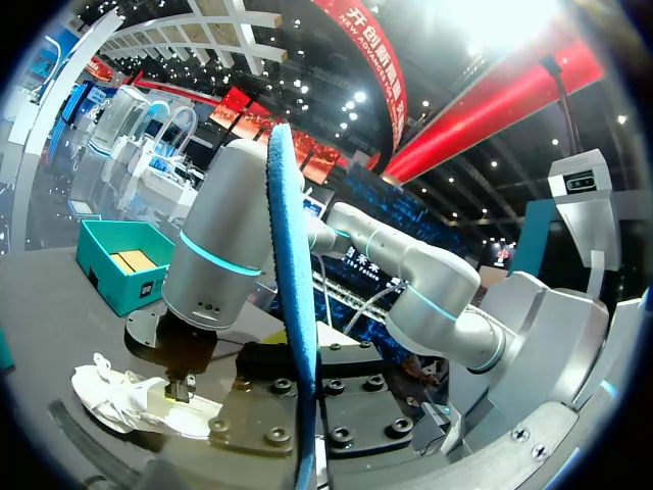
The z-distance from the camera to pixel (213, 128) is 5.32 meters.
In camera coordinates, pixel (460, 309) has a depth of 0.30 meters.
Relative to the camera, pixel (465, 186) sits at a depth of 5.36 meters.
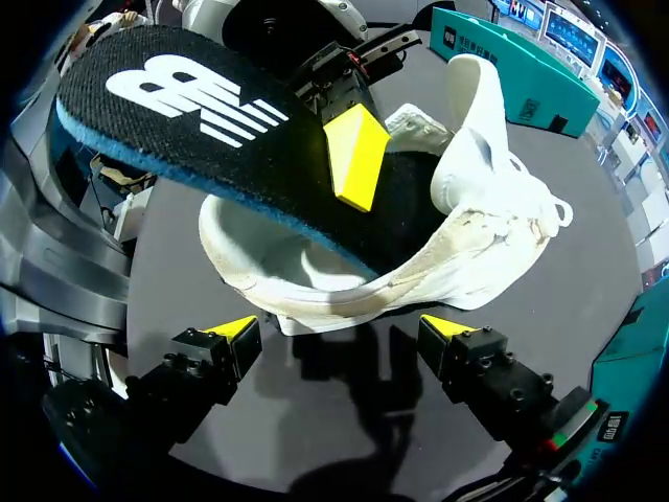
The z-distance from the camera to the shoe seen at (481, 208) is 0.07 meters.
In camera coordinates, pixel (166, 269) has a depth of 0.21 meters.
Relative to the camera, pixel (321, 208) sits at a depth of 0.07 meters.
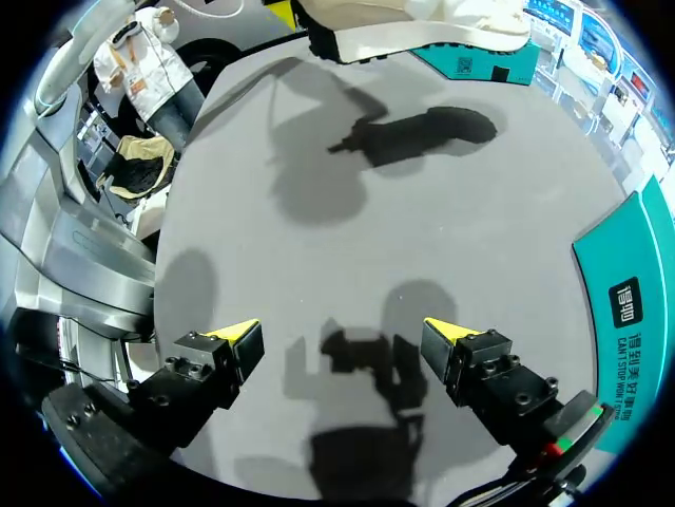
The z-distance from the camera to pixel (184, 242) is 0.28 meters.
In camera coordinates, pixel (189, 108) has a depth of 0.77 meters.
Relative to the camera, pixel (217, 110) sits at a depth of 0.44 meters.
